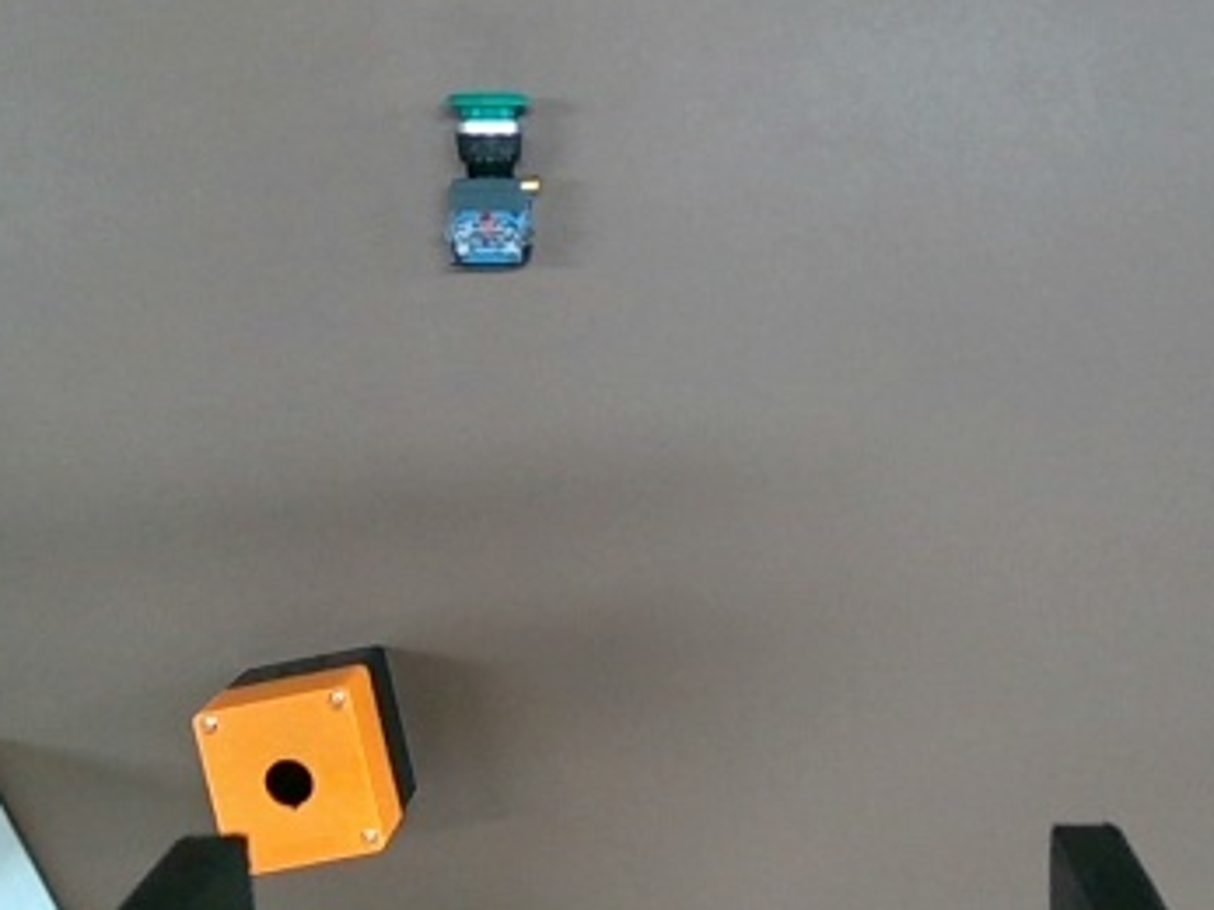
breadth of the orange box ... 85 mm
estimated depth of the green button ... 616 mm
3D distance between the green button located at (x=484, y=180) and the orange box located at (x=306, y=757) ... 270 mm
